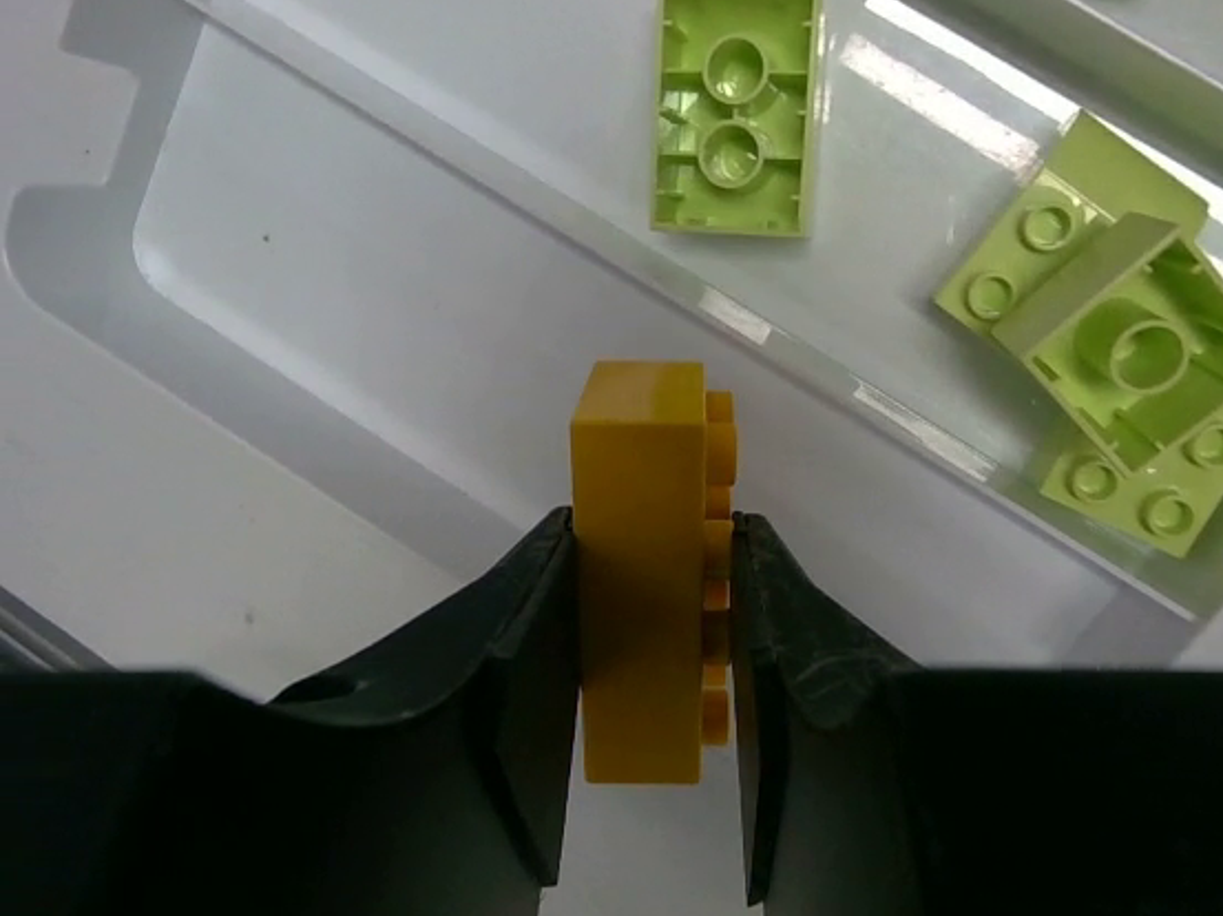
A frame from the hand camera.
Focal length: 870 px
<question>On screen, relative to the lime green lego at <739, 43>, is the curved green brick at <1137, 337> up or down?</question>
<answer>down</answer>
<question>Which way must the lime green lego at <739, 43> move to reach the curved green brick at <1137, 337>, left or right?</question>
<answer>right</answer>
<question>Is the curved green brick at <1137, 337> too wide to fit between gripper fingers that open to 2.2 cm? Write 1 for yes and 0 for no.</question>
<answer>1</answer>
